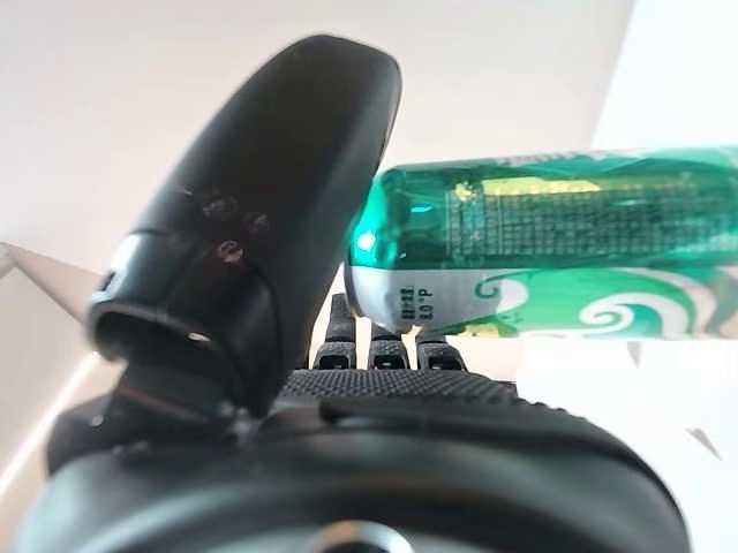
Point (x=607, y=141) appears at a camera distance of twenty-six centimetres.
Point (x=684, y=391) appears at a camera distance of eighteen centimetres.
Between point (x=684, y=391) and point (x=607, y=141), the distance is eighteen centimetres.
